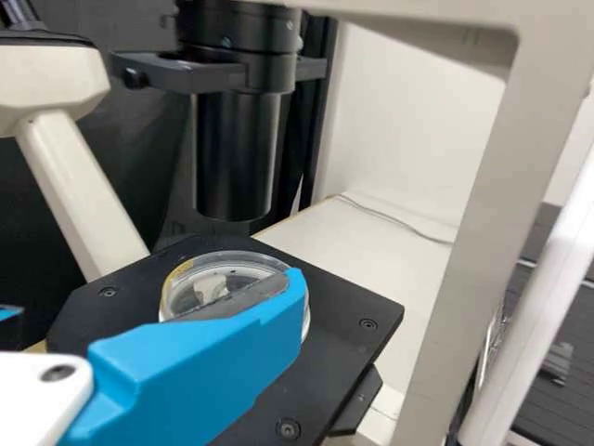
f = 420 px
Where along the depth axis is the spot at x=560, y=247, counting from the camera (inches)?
about 8.1 in
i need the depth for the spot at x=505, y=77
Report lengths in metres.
about 0.144 m
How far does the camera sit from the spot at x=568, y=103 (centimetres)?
about 12.9 cm
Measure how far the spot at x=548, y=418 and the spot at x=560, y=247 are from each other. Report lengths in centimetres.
about 12.8 cm
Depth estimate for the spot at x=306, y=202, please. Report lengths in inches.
about 43.3 in
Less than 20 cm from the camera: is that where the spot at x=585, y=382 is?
no
